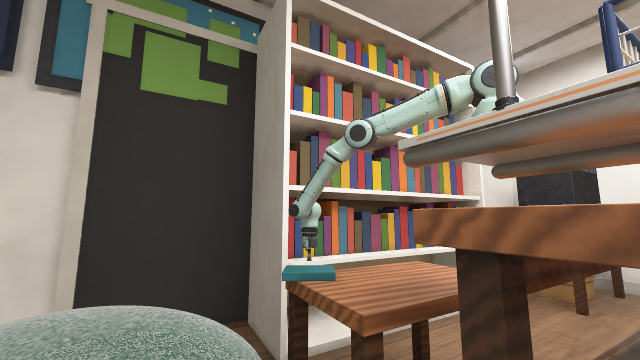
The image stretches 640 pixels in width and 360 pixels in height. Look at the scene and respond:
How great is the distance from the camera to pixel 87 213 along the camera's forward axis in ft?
5.351

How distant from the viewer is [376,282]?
97.7 cm

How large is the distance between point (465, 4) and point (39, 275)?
3781mm

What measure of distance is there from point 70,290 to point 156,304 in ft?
1.502

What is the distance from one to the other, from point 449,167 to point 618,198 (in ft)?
6.437

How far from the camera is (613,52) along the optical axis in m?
0.388

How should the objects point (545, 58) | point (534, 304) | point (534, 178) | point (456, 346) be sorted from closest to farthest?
point (456, 346), point (534, 304), point (534, 178), point (545, 58)

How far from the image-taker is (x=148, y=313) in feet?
2.136

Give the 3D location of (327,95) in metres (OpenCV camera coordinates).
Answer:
(0.054, -0.605, 1.920)

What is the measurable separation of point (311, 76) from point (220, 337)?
1816 millimetres

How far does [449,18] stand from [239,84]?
2.138m

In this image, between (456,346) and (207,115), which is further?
(207,115)

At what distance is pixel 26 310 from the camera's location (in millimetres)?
1508

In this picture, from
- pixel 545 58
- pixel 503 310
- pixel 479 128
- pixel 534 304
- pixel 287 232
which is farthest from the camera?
pixel 545 58

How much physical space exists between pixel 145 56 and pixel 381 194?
192.0 centimetres

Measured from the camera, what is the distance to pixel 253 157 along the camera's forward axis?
2181 mm

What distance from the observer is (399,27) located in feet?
9.087

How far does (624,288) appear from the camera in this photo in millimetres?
2697

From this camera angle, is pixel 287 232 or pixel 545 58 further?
pixel 545 58

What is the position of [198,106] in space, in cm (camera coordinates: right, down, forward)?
(-91.4, -55.3, 201.8)

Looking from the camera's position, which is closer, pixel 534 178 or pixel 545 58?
pixel 534 178

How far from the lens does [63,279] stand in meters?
1.533

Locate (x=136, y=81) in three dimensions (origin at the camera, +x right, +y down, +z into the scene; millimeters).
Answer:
(-1258, -675, 1838)
